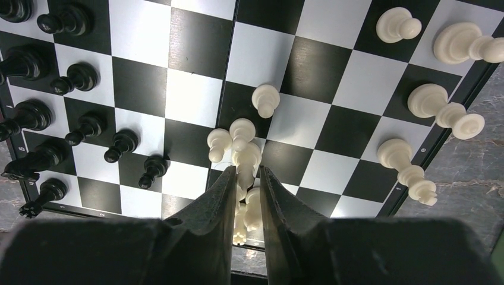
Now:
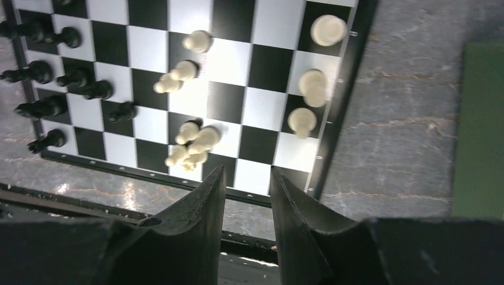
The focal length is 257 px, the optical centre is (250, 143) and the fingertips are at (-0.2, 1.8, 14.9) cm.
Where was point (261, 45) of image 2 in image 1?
[341, 107]
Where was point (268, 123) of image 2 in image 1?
[331, 186]
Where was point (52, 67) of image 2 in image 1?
[49, 109]
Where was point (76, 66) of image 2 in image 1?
[87, 110]
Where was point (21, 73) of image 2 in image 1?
[9, 127]
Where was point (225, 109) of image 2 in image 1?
[284, 171]
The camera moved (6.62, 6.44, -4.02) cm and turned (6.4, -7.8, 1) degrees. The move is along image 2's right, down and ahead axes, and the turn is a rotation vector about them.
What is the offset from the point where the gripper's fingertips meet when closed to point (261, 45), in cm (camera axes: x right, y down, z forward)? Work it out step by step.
In image 1: (341, 107)
Lens distortion: small
Corrected for the turn = (341, 107) rotated by (-6.4, 7.8, -1) degrees = (381, 133)
Shift in x = 381 - 261 = 120 px
Pixels from centre = 381 - 250 = 131 px
Depth = (focal length * move right - pixels from centre * move ahead) / shift = (257 * 6.62 - 131 * (-4.02)) / 120 = (1701.34 - (-526.62)) / 120 = 2227.96 / 120 = 18.6 cm
Right of the camera = (x - centre x) * depth / focal length = (261 - 250) * 18.6 / 257 = 0.8 cm
Down from the camera = (y - centre y) * depth / focal length = (45 - 143) * 18.6 / 257 = -7.1 cm
Offset = (right, down, depth) - fingertips = (0.8, -7.1, 18.6) - (-0.2, 1.8, 14.9) = (1.0, -8.9, 3.7) cm
Between the fingers? no
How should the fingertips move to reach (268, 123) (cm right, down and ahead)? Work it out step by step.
In image 1: (331, 186)
Lens distortion: small
Corrected for the turn = (331, 186) rotated by (-6.4, 7.8, -1) degrees = (375, 218)
Shift in x = 375 - 268 = 107 px
Pixels from centre = 375 - 250 = 125 px
Depth = (focal length * move right - pixels from centre * move ahead) / shift = (257 * 6.62 - 125 * (-4.02)) / 107 = (1701.34 - (-502.5)) / 107 = 2203.84 / 107 = 20.6 cm
Right of the camera = (x - centre x) * depth / focal length = (268 - 250) * 20.6 / 257 = 1.4 cm
Down from the camera = (y - centre y) * depth / focal length = (123 - 143) * 20.6 / 257 = -1.6 cm
Offset = (right, down, depth) - fingertips = (1.4, -1.6, 20.6) - (-0.2, 1.8, 14.9) = (1.6, -3.4, 5.7) cm
Between the fingers? no
